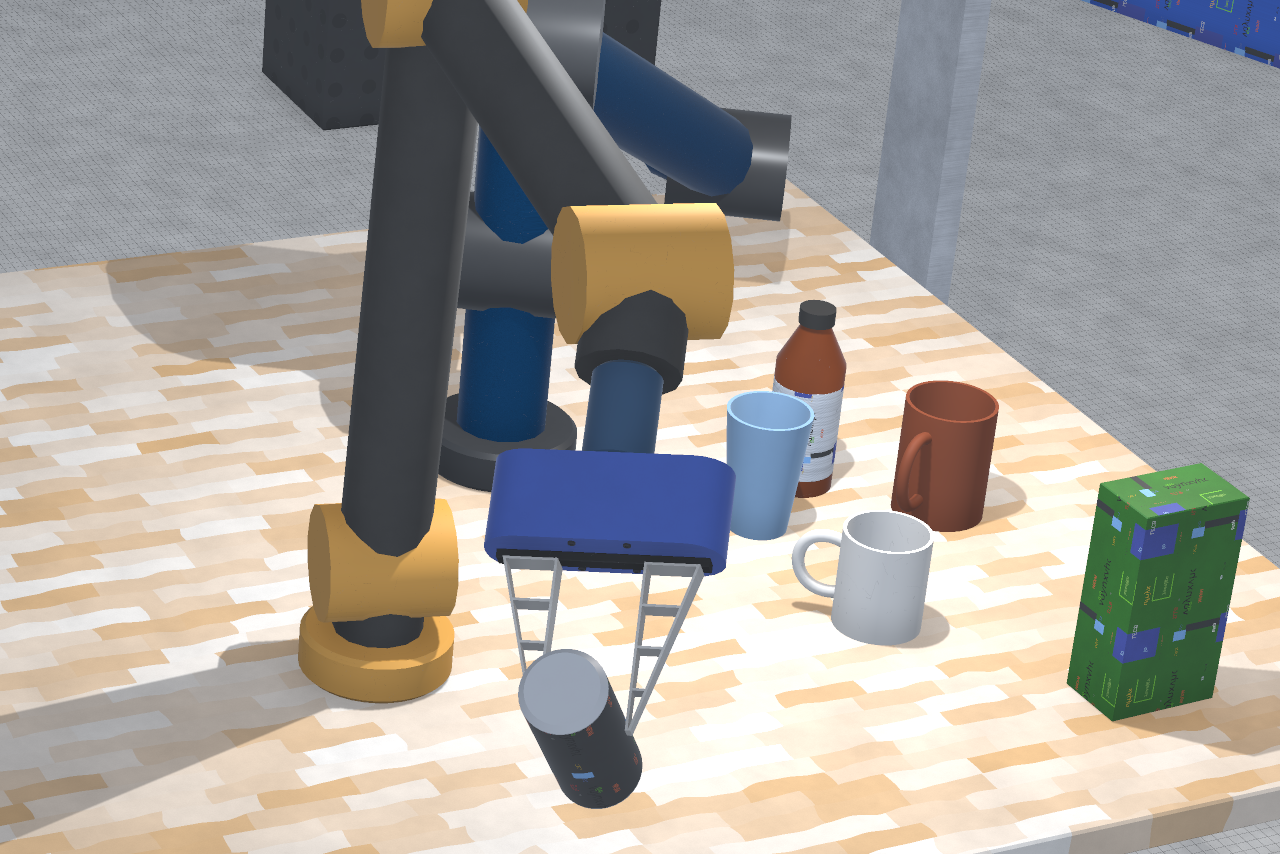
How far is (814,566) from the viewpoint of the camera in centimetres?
298.6

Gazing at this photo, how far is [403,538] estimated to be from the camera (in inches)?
106.17

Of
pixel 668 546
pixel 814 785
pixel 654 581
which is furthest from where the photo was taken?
pixel 654 581

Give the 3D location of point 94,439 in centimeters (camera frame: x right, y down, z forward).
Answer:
(-44.6, 1.0, 306.4)

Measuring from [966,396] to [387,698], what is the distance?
61.3cm

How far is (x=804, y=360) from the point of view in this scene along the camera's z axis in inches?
119.66

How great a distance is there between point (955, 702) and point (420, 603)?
41.5 centimetres

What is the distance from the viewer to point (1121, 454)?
3216mm

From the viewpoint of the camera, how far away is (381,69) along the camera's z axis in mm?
5928

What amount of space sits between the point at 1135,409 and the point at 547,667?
3231 millimetres

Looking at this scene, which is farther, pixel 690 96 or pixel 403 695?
pixel 690 96

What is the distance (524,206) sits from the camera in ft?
9.690

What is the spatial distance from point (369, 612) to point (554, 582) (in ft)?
1.604

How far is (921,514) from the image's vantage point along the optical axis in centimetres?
305.5

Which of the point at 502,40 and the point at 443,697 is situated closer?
the point at 502,40

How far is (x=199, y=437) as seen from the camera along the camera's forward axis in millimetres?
3085

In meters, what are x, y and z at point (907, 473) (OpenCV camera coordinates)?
(0.215, 0.037, 3.007)
